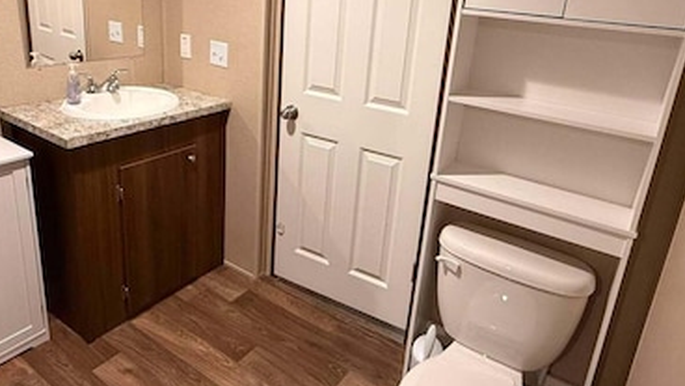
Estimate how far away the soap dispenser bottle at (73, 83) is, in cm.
207.6
